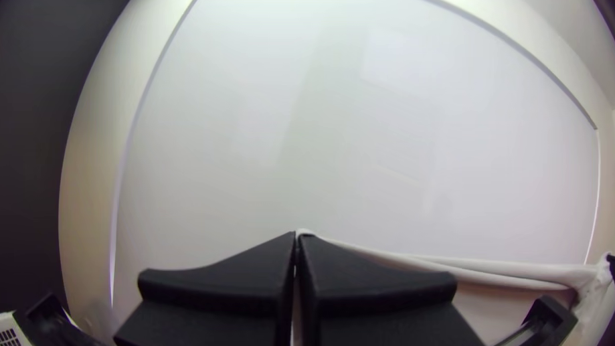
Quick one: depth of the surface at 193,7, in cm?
Roughly 59.7 cm.
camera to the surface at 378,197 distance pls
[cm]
Looks like 46.8 cm.
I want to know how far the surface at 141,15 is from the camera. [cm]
Estimated at 64.8 cm.
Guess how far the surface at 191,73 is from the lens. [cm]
Estimated at 55.7 cm.
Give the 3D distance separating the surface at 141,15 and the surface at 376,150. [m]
approx 1.120 m
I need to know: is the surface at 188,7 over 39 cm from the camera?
yep
